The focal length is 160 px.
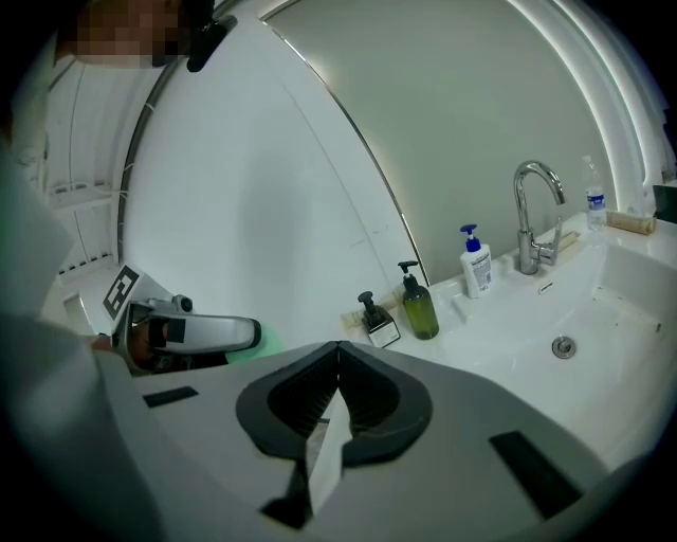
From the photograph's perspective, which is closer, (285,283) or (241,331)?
(241,331)

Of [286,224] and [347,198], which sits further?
[286,224]

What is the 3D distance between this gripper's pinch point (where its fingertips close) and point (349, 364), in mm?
23

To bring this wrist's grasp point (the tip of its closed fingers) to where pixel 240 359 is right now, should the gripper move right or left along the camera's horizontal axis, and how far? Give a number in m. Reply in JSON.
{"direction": "left", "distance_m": 0.073}

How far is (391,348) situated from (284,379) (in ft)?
1.118

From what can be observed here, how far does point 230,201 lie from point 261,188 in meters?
0.151

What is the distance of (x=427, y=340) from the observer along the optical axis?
30.7 centimetres

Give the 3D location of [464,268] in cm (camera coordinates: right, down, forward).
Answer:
(27.5, 0.0, 29.8)

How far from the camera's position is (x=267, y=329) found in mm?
122

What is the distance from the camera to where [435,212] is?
0.374 meters

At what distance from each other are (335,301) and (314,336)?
0.558ft

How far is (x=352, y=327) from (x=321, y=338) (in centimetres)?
15.7

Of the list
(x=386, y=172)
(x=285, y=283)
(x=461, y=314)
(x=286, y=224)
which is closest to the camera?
(x=461, y=314)

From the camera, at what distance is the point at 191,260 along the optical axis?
61.4cm

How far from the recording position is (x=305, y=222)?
429mm

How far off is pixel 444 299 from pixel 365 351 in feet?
1.226

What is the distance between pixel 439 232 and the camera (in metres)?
0.382

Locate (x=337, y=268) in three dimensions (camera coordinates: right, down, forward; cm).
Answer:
(-0.4, 0.0, 44.3)

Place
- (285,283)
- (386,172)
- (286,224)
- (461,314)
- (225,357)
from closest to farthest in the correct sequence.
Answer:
1. (225,357)
2. (461,314)
3. (386,172)
4. (286,224)
5. (285,283)

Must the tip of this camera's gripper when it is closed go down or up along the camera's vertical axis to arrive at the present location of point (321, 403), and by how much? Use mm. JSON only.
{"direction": "down", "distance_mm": 32}

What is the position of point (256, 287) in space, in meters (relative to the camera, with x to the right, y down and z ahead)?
(-0.299, 0.068, 0.538)

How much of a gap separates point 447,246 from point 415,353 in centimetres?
28.8

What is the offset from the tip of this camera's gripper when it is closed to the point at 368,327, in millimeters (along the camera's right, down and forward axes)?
(75, 85, 250)

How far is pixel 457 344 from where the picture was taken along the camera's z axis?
0.855 ft

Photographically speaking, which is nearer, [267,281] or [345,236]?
[345,236]

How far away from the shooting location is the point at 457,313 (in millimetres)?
314

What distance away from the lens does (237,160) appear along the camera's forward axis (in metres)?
0.425
